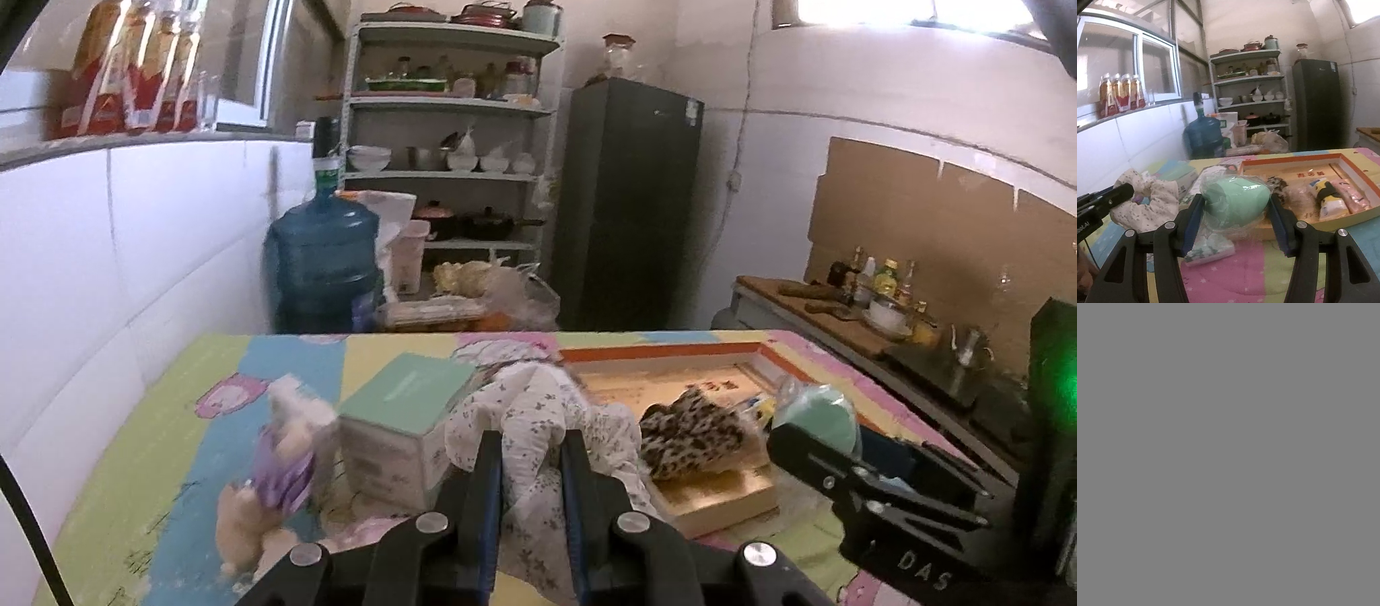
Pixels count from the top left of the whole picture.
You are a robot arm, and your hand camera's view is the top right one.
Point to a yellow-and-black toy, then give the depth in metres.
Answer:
[1328,198], 0.184 metres

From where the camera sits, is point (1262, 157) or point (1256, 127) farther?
point (1256, 127)

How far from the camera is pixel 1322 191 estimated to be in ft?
0.676

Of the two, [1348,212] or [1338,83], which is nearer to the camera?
[1348,212]

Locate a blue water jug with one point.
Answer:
(1203, 137)

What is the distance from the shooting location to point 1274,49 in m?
1.506

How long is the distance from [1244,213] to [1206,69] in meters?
2.430

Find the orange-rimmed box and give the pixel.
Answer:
(1369, 187)

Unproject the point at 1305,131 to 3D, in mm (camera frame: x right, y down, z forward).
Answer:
(1017, -277, 1701)

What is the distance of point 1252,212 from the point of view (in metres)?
0.092

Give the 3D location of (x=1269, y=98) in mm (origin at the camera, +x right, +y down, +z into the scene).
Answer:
(550, -729, 1805)

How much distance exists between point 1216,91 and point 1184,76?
0.570m

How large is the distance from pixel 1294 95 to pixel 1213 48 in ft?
5.029

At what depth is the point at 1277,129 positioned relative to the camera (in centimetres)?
198.5

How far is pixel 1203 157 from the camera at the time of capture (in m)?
1.077

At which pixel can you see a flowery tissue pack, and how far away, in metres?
[1210, 249], 0.157 metres

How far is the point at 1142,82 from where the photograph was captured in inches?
26.92

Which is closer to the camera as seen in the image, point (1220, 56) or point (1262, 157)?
point (1262, 157)

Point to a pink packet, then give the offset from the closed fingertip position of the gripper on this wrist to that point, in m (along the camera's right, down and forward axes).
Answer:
(1354, 198), offset (0.218, 0.038, 0.047)

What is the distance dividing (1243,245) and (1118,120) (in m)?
0.616

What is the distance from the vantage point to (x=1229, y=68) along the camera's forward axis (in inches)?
77.99

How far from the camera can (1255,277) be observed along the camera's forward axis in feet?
0.417
